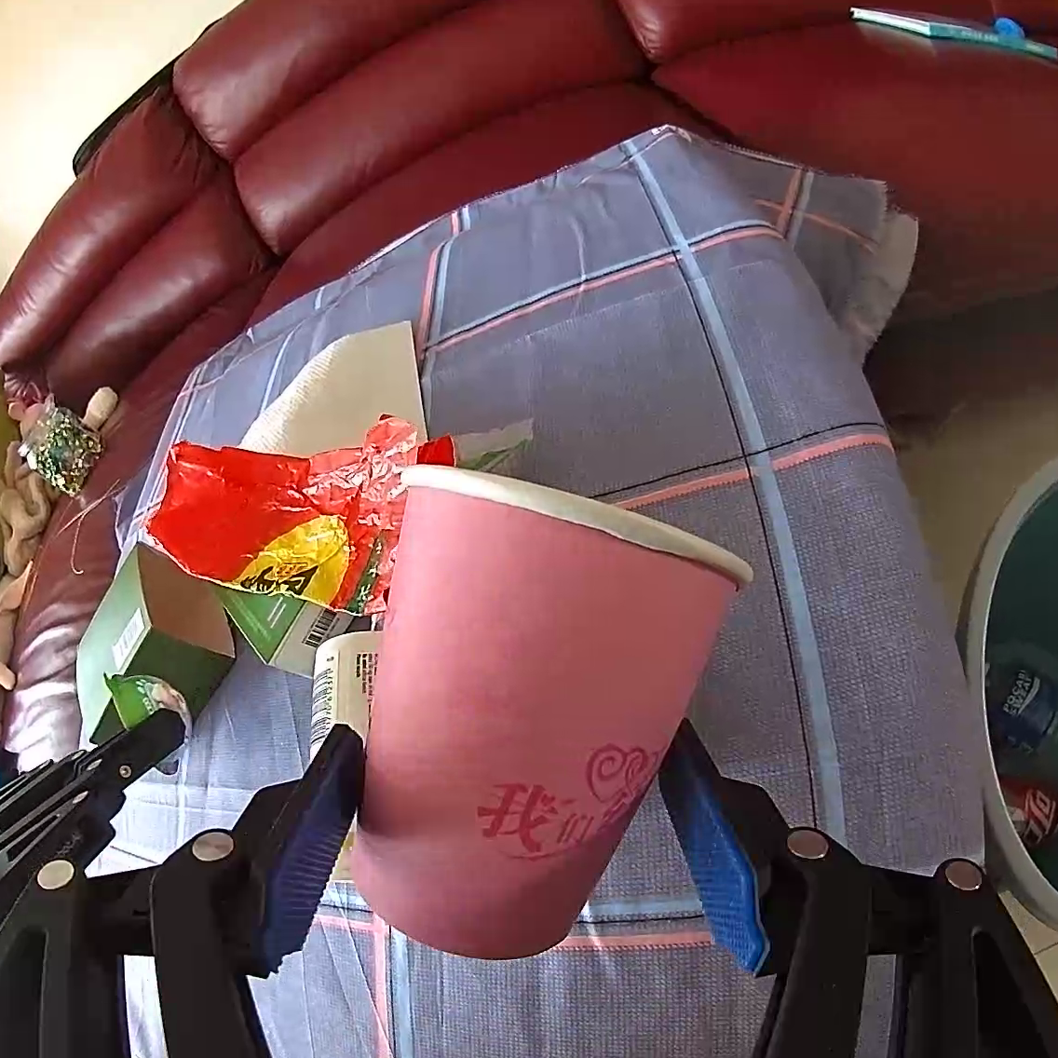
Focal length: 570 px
At which pixel can you see a pink paper cup, and how far away, in centimeters? (Use missing if it's out of view.)
[539, 708], 8.4cm
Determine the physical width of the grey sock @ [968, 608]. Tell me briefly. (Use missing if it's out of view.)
missing
